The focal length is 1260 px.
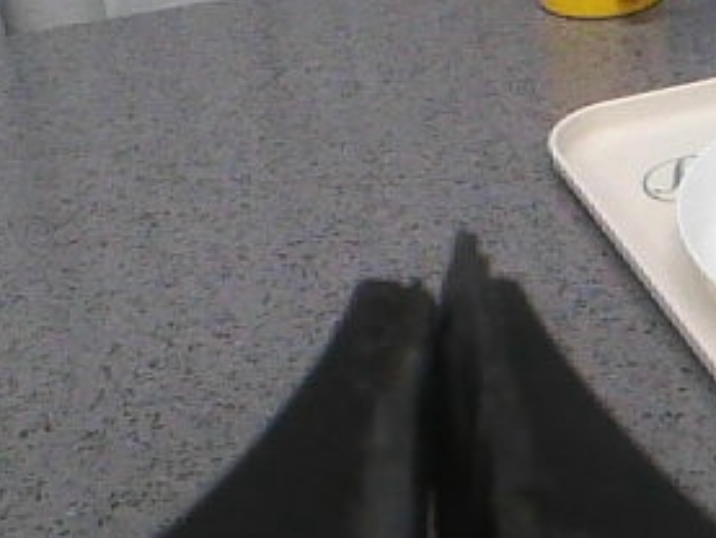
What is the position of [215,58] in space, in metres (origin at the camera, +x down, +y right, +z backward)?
(-0.111, -0.076, -0.670)

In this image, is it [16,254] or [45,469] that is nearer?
[45,469]

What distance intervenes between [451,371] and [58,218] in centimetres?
44.7

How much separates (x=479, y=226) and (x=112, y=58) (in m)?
0.290

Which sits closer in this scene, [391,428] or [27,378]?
[391,428]

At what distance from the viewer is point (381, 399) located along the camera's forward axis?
0.304 ft

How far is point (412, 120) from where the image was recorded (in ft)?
1.883

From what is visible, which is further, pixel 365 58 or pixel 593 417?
pixel 365 58

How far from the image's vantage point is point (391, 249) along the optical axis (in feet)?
1.565

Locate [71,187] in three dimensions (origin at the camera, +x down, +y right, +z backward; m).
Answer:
(-0.036, -0.124, -0.560)

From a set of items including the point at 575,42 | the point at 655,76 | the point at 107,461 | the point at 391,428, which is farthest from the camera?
the point at 575,42

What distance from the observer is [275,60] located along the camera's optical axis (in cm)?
65.6

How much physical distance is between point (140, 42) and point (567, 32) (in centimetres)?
23.7

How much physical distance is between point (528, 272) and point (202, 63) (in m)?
0.278

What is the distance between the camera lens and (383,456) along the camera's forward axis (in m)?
0.085

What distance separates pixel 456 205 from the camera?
1.637 feet

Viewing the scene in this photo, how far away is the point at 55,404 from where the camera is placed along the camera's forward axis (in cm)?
42.5

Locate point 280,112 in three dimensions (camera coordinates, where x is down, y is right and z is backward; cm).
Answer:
(-7.3, -3.7, -59.8)

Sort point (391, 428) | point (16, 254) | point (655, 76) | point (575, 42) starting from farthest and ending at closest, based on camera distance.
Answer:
point (575, 42), point (655, 76), point (16, 254), point (391, 428)

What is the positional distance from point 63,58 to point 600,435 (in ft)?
2.124

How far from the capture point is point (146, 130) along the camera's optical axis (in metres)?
0.600

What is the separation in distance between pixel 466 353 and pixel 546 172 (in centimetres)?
41.8

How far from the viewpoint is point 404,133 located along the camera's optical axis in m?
0.562
